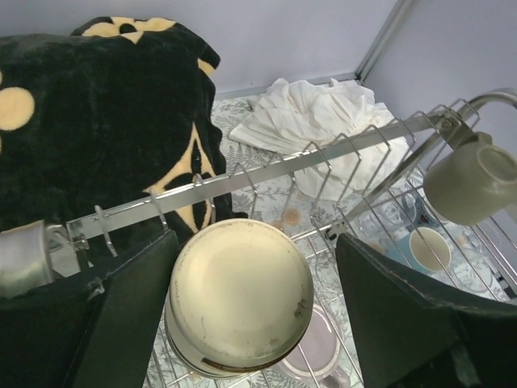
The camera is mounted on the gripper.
Q1. To be centred horizontally in the shot, must the mug at (x=471, y=185) move to the right or to the left?
A1. left

Q2. Sideways direction to move the gripper toward the rack bar at (x=126, y=214)?
A2. left

